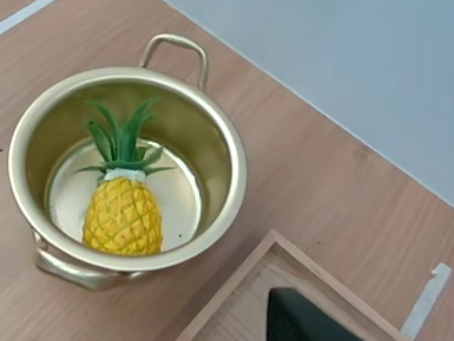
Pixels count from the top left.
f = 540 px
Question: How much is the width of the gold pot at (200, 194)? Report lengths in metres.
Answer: Probably around 0.162m.

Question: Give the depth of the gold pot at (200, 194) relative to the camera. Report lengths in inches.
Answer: Its depth is about 17.1in.

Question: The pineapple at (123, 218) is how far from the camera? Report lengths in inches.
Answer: That's 14.3in.

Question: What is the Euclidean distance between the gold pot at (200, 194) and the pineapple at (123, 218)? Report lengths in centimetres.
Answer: 9.1cm or so.

